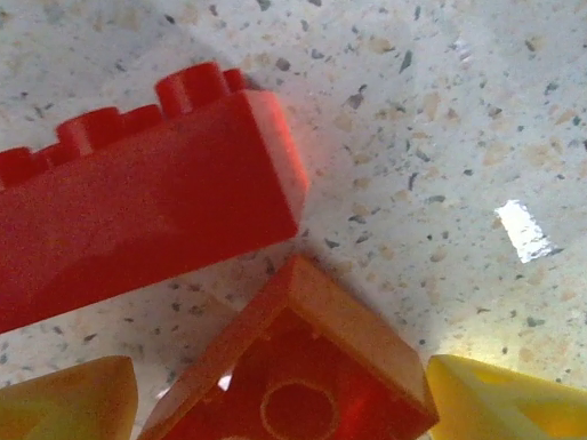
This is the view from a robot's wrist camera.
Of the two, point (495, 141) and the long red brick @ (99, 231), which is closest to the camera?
the long red brick @ (99, 231)
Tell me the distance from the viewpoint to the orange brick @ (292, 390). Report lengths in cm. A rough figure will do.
8 cm
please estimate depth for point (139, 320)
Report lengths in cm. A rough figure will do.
10 cm
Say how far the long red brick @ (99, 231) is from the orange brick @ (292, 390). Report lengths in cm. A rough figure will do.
5 cm
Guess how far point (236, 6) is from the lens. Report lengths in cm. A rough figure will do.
8 cm
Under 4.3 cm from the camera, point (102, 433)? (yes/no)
no
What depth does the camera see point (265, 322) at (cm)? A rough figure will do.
7 cm
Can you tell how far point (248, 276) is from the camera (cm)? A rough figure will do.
9 cm
